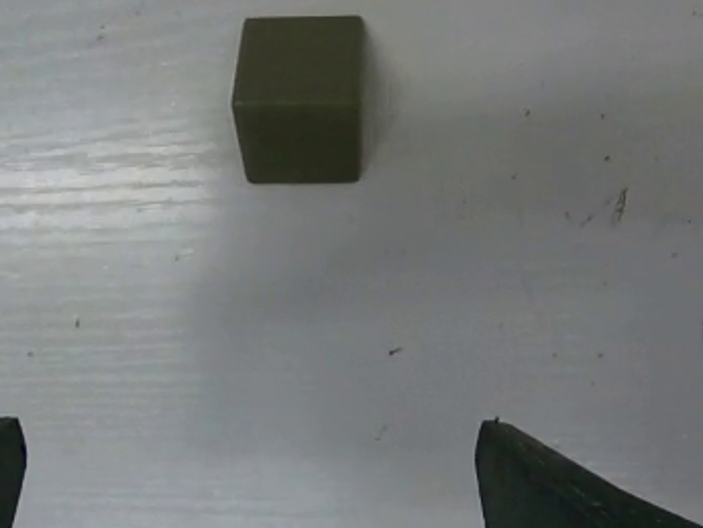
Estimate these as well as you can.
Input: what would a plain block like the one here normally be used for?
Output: stacking and building, usually as a toy
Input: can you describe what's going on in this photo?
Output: a dark olive block sits near the top of a pale, whitish-grey surface marked with small dark specks and scratches. two dark gripper fingers poke in at the bottom, and light is shining off the surface on the left.
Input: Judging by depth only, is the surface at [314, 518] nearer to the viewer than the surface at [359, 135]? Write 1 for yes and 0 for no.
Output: 0
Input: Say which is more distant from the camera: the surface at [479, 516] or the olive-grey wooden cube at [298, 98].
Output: The surface at [479, 516].
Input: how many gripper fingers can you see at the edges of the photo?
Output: there are two gripper fingers in view.
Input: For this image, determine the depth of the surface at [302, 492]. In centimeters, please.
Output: 22.1 cm.
